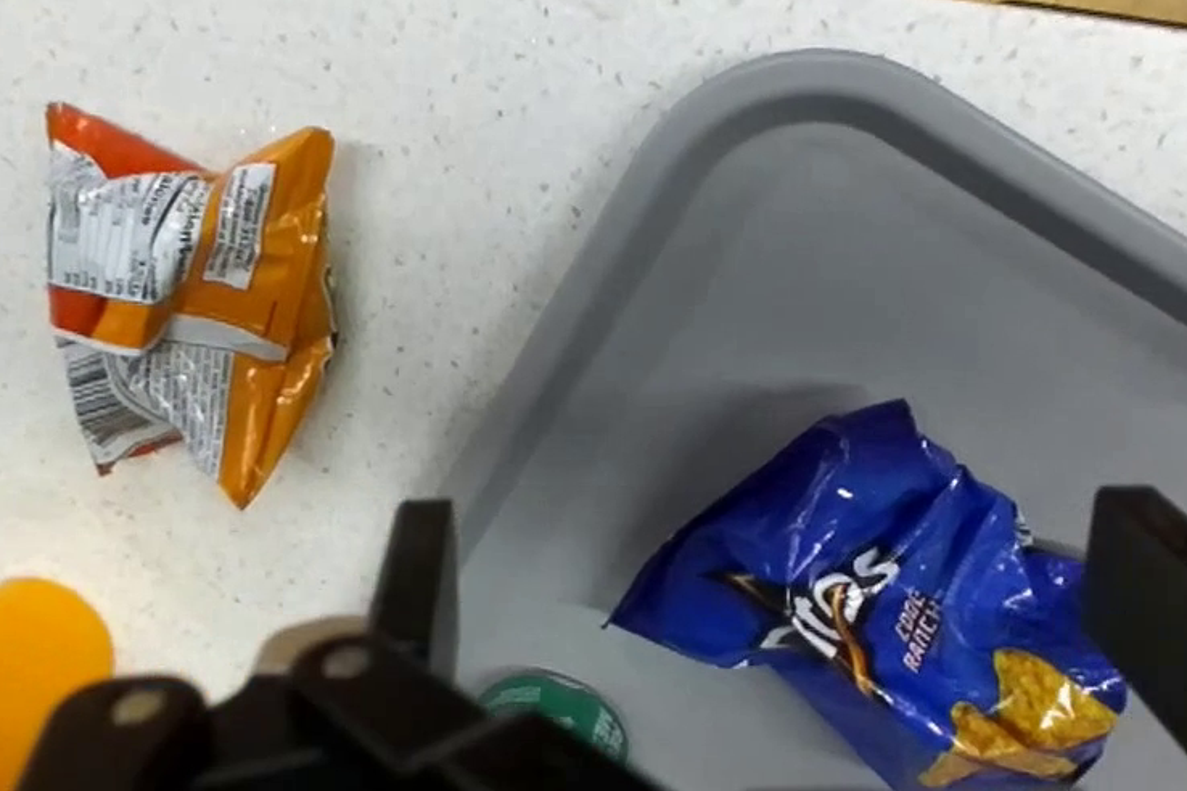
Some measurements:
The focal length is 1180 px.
For the crumpled blue chip bag near (862, 598) versus the orange chip bag near (195, 301) in the camera frame, the vertical direction is down.
The crumpled blue chip bag near (862, 598), compared to the orange chip bag near (195, 301), appears on the right side in the image.
